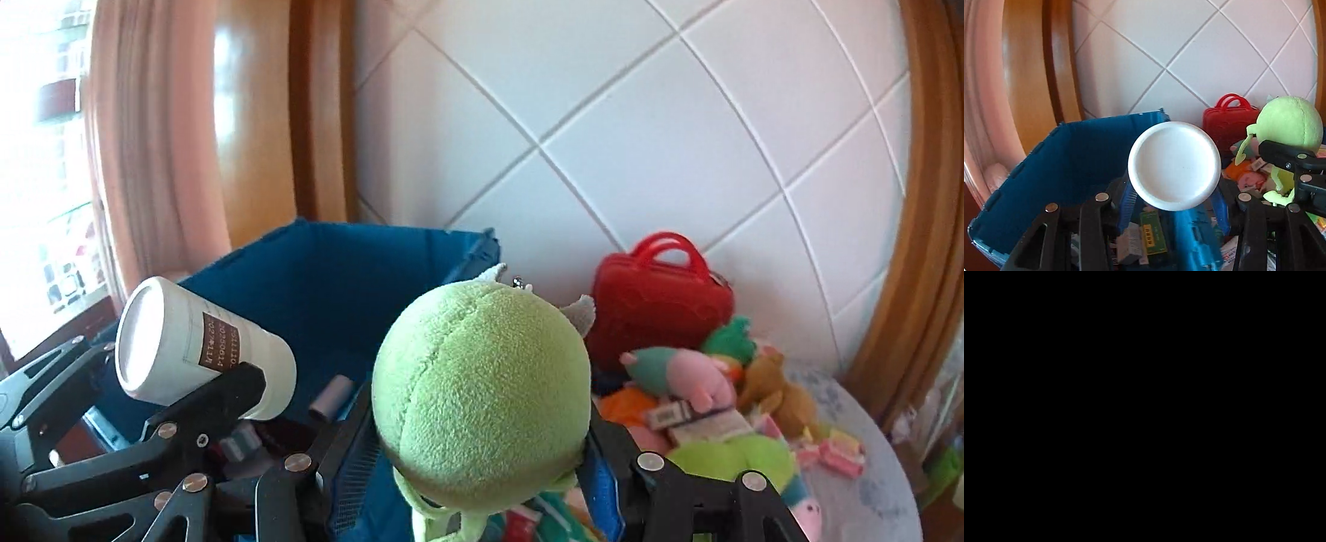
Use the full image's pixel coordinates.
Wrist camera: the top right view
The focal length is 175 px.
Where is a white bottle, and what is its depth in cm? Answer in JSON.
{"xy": [1174, 165], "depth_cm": 8.6}
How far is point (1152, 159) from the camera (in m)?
0.086
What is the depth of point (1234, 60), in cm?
79.4
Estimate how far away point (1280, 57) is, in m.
0.803
